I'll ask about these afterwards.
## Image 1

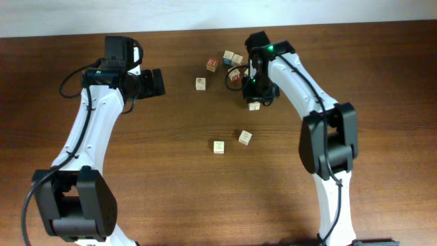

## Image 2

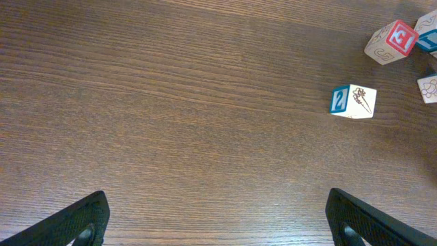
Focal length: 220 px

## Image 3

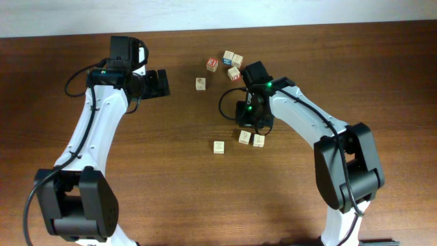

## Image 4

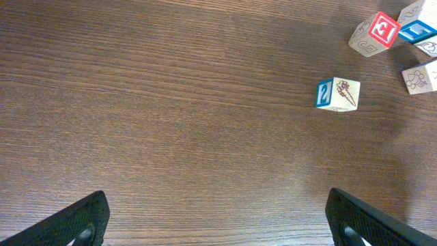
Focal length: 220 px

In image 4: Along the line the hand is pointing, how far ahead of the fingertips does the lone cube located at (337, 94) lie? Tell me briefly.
14.7 cm from the fingertips.
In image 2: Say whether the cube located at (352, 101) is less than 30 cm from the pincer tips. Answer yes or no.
yes
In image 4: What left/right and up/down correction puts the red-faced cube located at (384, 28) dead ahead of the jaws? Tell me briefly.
Roughly 17.8 cm right and 6.0 cm up.
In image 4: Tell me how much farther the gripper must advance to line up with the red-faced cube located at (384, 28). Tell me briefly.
18.6 cm in the pointing direction.
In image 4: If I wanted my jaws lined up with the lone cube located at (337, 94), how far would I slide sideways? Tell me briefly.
Estimate: 12.3 cm right.
